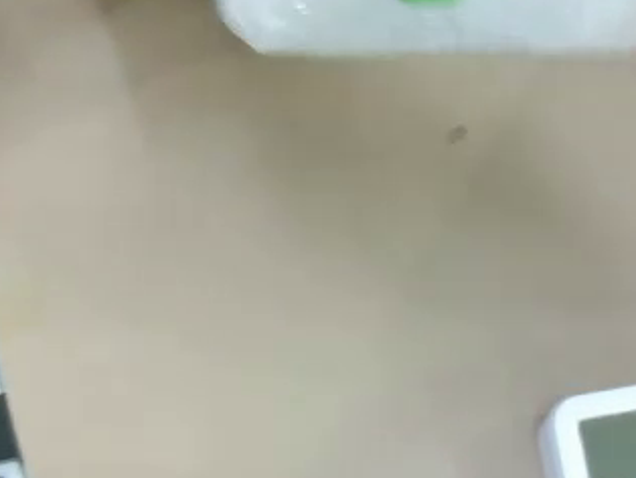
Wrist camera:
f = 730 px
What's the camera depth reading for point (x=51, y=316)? around 48.2 centimetres
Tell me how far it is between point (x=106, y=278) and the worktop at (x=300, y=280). around 13.5 centimetres
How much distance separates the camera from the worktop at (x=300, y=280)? around 47.7 centimetres
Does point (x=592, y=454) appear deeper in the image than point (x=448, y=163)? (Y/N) N
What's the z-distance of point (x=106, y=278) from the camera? around 49.0 centimetres
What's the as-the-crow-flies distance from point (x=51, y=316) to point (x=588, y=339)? around 35.9 centimetres
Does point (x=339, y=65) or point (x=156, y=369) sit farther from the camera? point (x=339, y=65)
